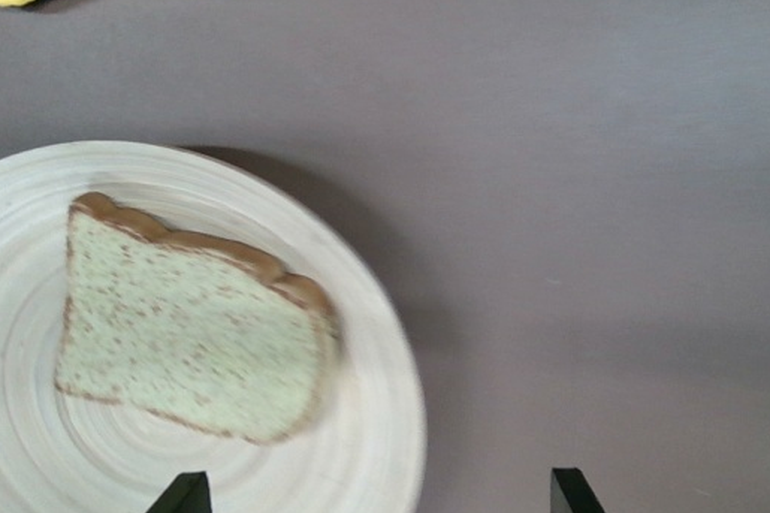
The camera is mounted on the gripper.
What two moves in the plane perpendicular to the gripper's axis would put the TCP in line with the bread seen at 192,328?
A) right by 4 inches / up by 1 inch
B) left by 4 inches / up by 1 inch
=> B
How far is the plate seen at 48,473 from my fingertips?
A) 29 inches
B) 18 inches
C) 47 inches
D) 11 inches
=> D
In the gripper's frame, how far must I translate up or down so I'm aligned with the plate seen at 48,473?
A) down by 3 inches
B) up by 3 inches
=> A
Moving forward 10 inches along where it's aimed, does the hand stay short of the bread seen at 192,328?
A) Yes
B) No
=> B
